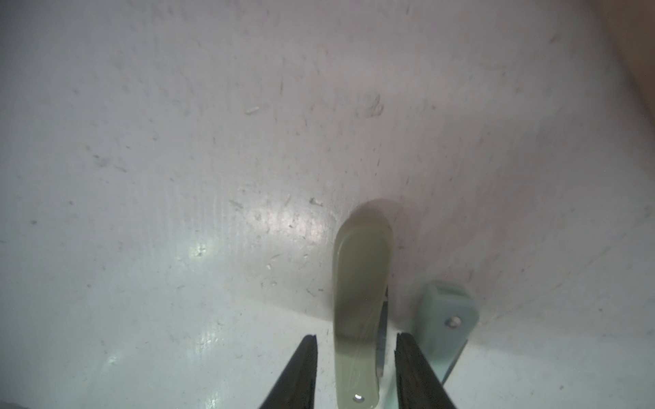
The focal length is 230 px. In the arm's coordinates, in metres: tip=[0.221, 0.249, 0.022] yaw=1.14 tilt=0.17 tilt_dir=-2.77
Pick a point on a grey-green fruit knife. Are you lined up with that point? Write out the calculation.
Grey-green fruit knife: at (361, 283)
Going straight down, the gripper lands at: (348, 342)
Offset right in the picture ≈ 0.004 m
Offset up in the picture ≈ 0.028 m
Picture right, in the arm's axes = (cos(yaw), sin(yaw)) = (cos(1.14), sin(1.14)) = (0.418, 0.909)
Picture up, in the arm's axes = (-sin(yaw), cos(yaw)) = (-0.909, 0.418)
Move = offset right × picture right + offset up × picture up = 0.004 × (0.418, 0.909) + 0.028 × (-0.909, 0.418) = (-0.024, 0.015) m
Goal = tip + move = (0.221, 0.249) + (-0.024, 0.015) = (0.197, 0.264) m
Distance to move = √((-0.024)² + 0.015²) = 0.028 m
Lined up (within 0.02 m)? 0.028 ≥ 0.02, so no
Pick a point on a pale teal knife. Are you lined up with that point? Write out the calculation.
Pale teal knife: at (447, 318)
Going straight down, the gripper lands at: (348, 342)
Offset right in the picture ≈ 0.036 m
Offset up in the picture ≈ 0.014 m
Picture right, in the arm's axes = (cos(yaw), sin(yaw)) = (cos(1.14), sin(1.14)) = (0.418, 0.909)
Picture up, in the arm's axes = (-sin(yaw), cos(yaw)) = (-0.909, 0.418)
Move = offset right × picture right + offset up × picture up = 0.036 × (0.418, 0.909) + 0.014 × (-0.909, 0.418) = (0.002, 0.039) m
Goal = tip + move = (0.221, 0.249) + (0.002, 0.039) = (0.223, 0.288) m
Distance to move = √(0.002² + 0.039²) = 0.039 m
Lined up (within 0.02 m)? 0.039 ≥ 0.02, so no
